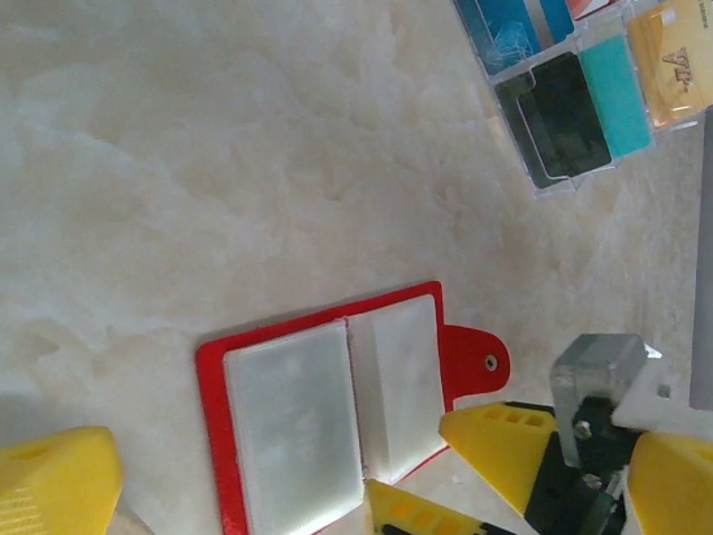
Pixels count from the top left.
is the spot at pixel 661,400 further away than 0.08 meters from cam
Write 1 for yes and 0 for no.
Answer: 1
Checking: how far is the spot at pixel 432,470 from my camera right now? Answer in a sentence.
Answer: Relative to the camera, the spot at pixel 432,470 sits at a depth of 0.312 meters.
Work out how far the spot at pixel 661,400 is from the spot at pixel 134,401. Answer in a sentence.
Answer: The spot at pixel 134,401 lies at a distance from the spot at pixel 661,400 of about 0.193 meters.
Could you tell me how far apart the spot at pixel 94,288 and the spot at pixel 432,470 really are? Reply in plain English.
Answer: Straight-line distance, the spot at pixel 94,288 to the spot at pixel 432,470: 0.222 meters.
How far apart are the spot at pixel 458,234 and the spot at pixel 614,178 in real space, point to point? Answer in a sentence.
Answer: Taking depth into account, the spot at pixel 458,234 and the spot at pixel 614,178 are 0.258 meters apart.
